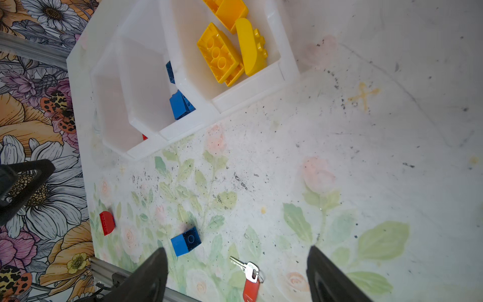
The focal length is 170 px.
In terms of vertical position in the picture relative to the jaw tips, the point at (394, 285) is further down.
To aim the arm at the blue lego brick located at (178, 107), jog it 10.4 cm left and 2.9 cm up.
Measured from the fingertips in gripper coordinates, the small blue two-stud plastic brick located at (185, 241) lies 9.2 cm left, 16.4 cm down and 13.8 cm forward.
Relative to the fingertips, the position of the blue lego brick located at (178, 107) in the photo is higher.
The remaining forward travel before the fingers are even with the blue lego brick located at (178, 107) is 23.5 cm.
